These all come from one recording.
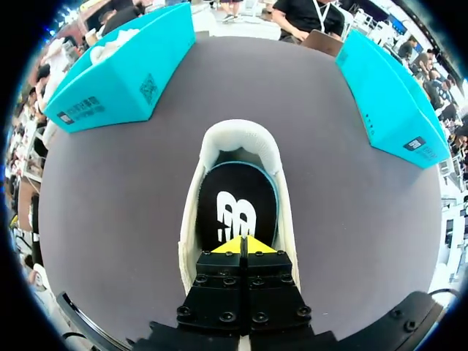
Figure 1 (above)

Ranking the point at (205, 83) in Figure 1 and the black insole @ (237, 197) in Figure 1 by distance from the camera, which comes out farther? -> The point at (205, 83) in Figure 1.
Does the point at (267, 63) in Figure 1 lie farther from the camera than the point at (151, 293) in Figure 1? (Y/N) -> Y.
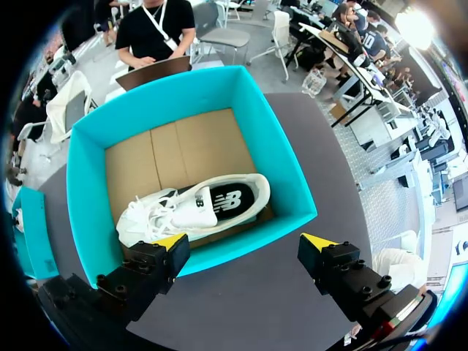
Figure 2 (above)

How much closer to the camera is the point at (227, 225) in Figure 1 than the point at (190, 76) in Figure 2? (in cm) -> 11.3 cm.
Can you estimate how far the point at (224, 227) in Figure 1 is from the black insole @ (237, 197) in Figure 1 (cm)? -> Approximately 2.6 cm.
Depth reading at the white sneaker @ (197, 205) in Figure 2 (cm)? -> Approximately 19.8 cm.
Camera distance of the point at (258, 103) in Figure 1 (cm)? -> Approximately 22.6 cm.
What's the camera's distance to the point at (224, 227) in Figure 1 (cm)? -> Approximately 10.8 cm.
